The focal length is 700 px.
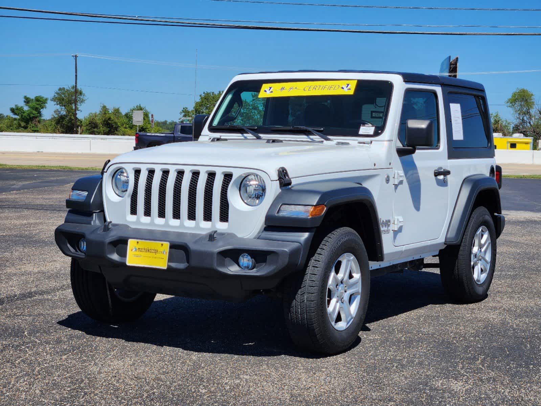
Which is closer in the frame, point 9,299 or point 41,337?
point 41,337

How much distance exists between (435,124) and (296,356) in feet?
8.29

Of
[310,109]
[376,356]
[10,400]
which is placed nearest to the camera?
[10,400]

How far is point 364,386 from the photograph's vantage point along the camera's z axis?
13.5 ft

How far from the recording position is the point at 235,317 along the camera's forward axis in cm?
579

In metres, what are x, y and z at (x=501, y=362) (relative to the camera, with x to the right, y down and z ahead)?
(1.54, 1.06, 4.66)

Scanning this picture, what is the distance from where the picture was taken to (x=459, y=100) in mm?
6578

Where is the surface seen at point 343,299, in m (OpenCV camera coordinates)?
(0.49, 0.65, 4.72)

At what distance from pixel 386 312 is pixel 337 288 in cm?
156

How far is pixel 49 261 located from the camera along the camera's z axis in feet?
26.5

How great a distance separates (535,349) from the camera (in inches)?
195

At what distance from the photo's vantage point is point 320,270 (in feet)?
14.5

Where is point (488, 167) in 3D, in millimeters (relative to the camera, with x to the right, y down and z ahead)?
(2156, -346, 6930)

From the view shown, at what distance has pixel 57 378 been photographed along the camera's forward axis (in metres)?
4.18

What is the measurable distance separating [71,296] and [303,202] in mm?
3066

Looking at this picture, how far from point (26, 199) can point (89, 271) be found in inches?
435

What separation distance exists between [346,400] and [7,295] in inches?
145

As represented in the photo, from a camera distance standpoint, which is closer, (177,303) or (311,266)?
(311,266)

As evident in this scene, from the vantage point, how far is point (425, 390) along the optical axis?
13.4 ft

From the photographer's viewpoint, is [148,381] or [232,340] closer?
[148,381]

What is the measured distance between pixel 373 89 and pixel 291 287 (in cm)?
200

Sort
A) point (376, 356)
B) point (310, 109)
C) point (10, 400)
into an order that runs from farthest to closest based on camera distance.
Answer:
point (310, 109) → point (376, 356) → point (10, 400)

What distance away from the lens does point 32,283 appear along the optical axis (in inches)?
270
